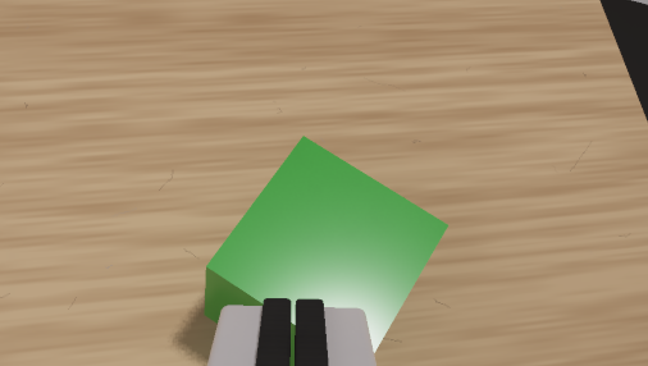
Query: Please compare the point at (x=17, y=286) and the cube located at (x=324, y=243) and say which is nearer to the camera.
Result: The cube located at (x=324, y=243)
Query: How far does the point at (x=10, y=279) lie from the point of view of this shot?
Result: 21 cm
Query: Tell me the distance from the viewpoint to the point at (x=605, y=275).
Result: 25 cm
Query: Could you estimate how much farther the point at (x=459, y=174) is from the camera than the point at (x=384, y=220)?
Result: 7 cm
Query: Along the viewing direction, how far away is the point at (x=535, y=179)?
Result: 26 cm
Query: Quick one: depth of the point at (x=80, y=138)?
Result: 24 cm
